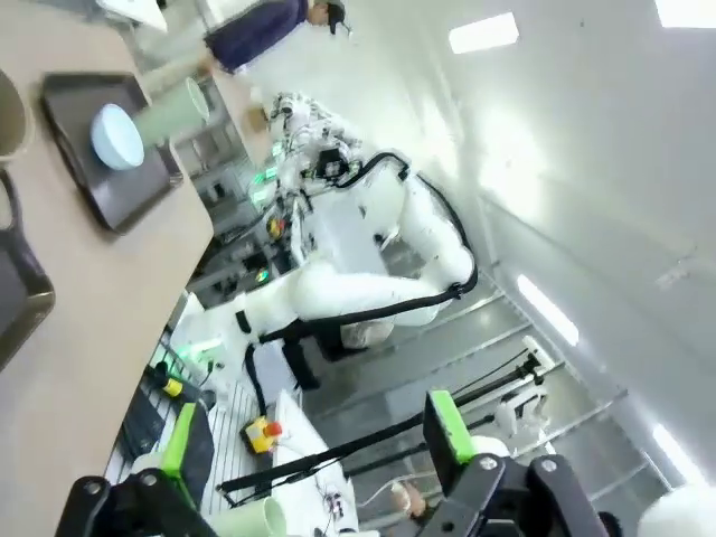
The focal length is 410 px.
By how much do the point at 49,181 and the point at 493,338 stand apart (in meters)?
3.867

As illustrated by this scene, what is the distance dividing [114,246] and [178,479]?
21.92 inches

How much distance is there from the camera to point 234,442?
0.942 m

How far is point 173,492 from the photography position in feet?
0.289

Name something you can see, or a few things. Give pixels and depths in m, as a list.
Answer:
- ceiling lights (483,31): 2.650 m

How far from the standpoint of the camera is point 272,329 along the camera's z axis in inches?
36.35

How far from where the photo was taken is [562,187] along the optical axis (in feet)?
8.369

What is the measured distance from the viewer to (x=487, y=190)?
388.4cm

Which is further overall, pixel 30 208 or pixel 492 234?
pixel 492 234

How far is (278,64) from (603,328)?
470.7 cm

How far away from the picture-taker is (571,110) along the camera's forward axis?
2119mm

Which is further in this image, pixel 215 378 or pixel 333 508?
pixel 333 508

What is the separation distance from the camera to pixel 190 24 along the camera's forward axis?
3.112 meters

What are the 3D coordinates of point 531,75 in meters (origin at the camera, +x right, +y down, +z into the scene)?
(1.260, -1.392, 2.372)

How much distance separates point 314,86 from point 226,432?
487.6cm

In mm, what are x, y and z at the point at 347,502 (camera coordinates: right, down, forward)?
(-7, 775, 1249)

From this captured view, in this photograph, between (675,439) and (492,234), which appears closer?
(675,439)

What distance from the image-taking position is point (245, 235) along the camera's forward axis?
238.8 centimetres
